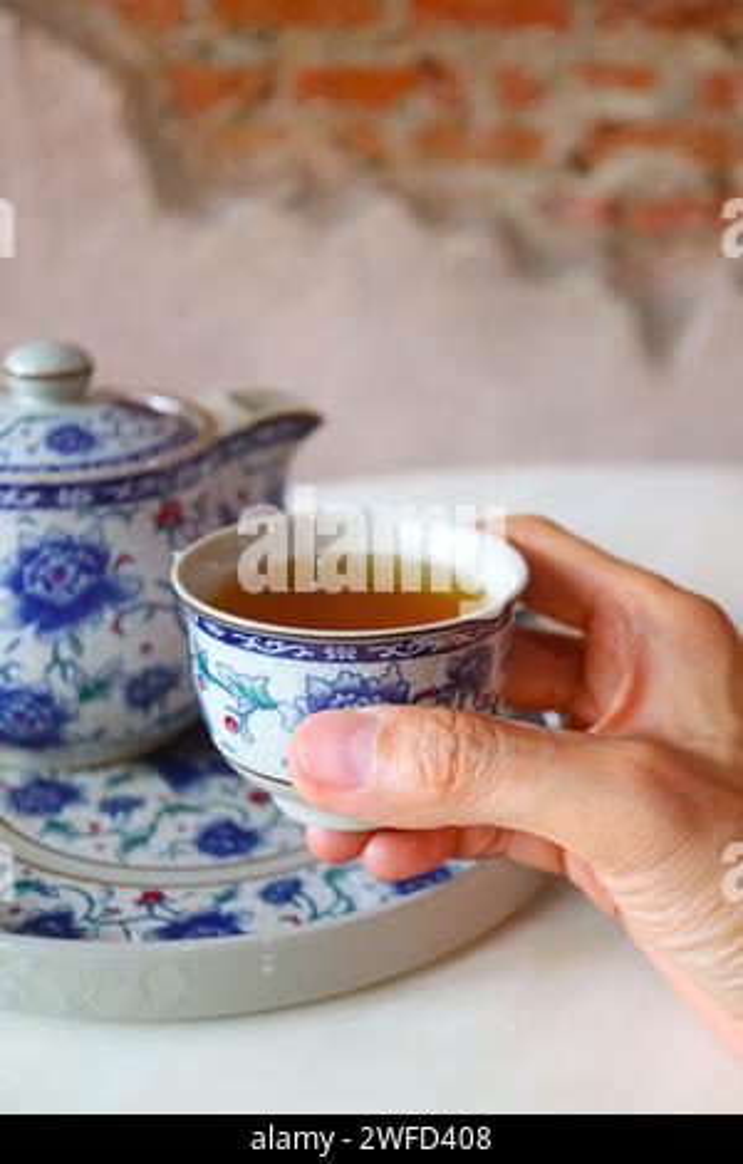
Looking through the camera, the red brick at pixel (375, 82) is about 2.70m away.
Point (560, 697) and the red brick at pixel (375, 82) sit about 1.45m from each other.
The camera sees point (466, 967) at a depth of 1.23m.
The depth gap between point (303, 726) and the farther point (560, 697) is 0.25m.
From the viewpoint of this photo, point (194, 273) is 2.73m away.
